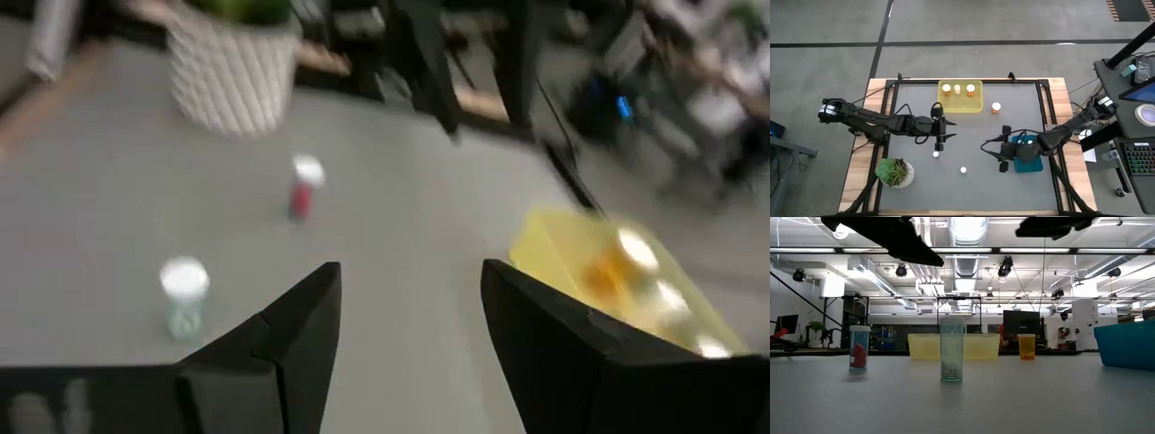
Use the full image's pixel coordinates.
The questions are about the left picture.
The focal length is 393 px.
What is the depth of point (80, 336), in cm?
24.8
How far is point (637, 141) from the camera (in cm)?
345.1
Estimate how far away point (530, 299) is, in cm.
8.2
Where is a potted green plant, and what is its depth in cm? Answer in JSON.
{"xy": [234, 66], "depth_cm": 39.2}
